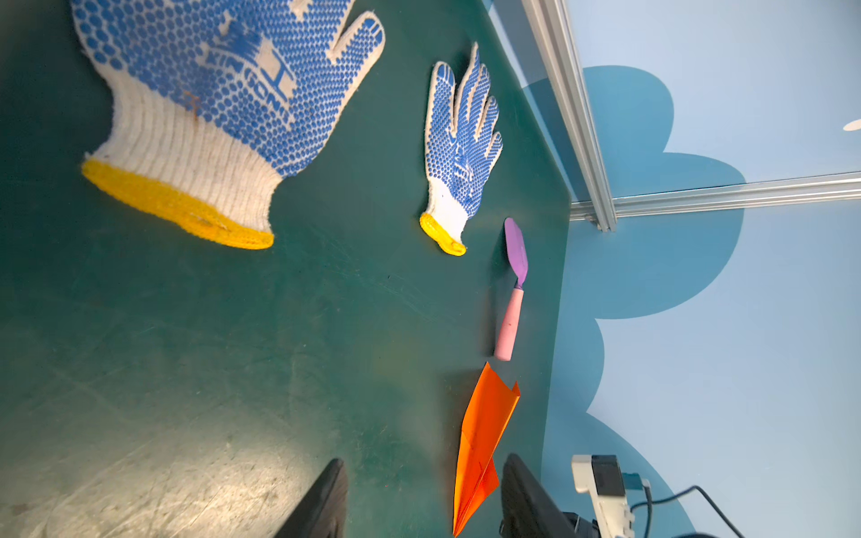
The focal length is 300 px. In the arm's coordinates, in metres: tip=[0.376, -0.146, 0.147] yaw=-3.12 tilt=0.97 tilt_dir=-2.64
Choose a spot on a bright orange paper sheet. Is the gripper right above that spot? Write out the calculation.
Bright orange paper sheet: pixel (494, 398)
Going straight down, the gripper lands at: (237, 369)
Gap right in the image ≈ 0.300 m
Gap up in the image ≈ -0.114 m
Image right, in the arm's axes = (cos(yaw), sin(yaw)) = (cos(-3.12), sin(-3.12)) = (-1.000, -0.022)
Image up, in the arm's axes = (-sin(yaw), cos(yaw)) = (0.022, -1.000)
Move = gap right × image right + gap up × image up = 0.300 × (-1.000, -0.022) + (-0.114) × (0.022, -1.000) = (-0.303, 0.107) m
Goal = tip + move = (0.376, -0.146) + (-0.303, 0.107) = (0.073, -0.039) m
Distance to move = √((-0.303)² + 0.107²) = 0.321 m
Lined up (within 0.02 m)? 0.321 ≥ 0.02, so no
